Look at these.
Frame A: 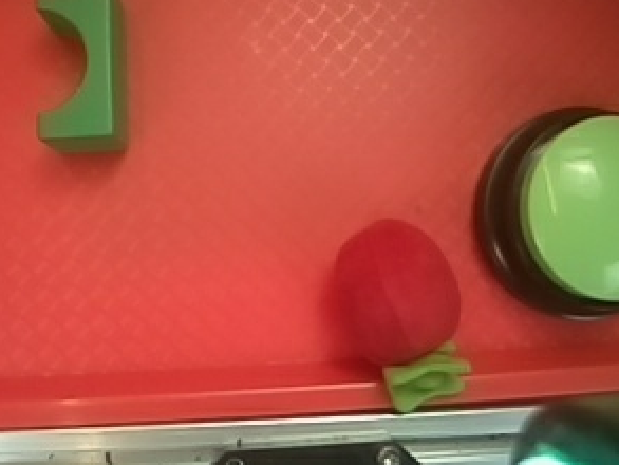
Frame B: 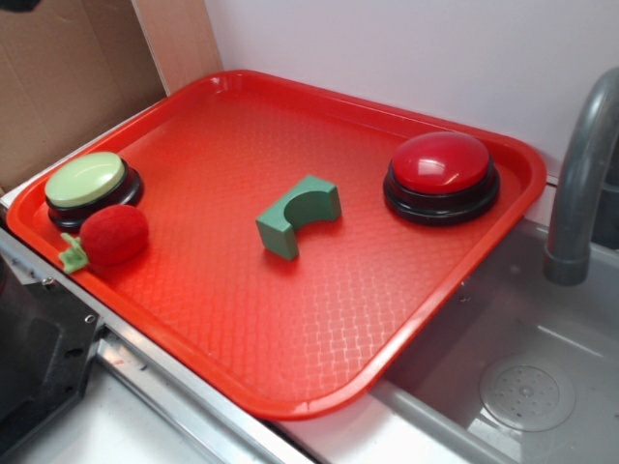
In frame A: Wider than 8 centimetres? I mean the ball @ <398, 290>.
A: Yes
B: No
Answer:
B
